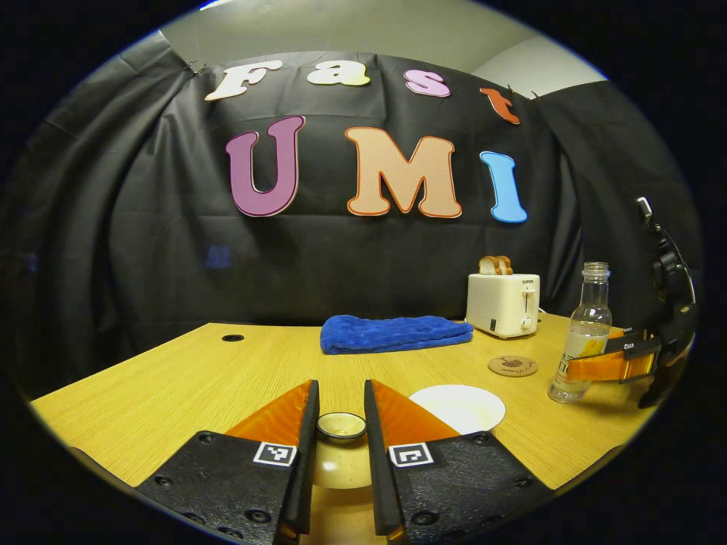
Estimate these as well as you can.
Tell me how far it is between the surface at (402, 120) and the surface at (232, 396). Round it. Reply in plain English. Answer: Straight-line distance, the surface at (402, 120) to the surface at (232, 396): 90 centimeters.
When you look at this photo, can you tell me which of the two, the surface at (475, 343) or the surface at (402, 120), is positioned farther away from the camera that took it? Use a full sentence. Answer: Of the surface at (475, 343) and the surface at (402, 120), the more remote from the camera is the surface at (402, 120).
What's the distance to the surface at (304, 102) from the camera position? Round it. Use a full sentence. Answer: The estimated depth of the surface at (304, 102) from the camera is 59 centimeters.
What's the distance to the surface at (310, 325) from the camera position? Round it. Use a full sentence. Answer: The camera sees the surface at (310, 325) at a depth of 64 centimeters.
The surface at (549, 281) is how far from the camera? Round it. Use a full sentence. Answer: The surface at (549, 281) sits 70 centimeters from the camera.
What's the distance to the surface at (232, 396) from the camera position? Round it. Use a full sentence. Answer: The surface at (232, 396) appears at a camera distance of 24 centimeters.
